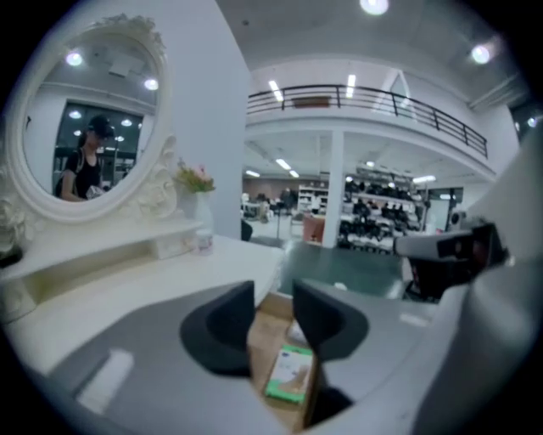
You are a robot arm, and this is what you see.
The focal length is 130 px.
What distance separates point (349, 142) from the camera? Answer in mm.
2463 mm
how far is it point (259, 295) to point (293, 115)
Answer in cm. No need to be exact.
298 cm
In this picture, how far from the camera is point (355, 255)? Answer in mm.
2153 mm
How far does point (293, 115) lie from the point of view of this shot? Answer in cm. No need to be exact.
214 cm
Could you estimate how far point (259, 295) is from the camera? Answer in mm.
253 mm
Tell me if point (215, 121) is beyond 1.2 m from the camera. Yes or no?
no
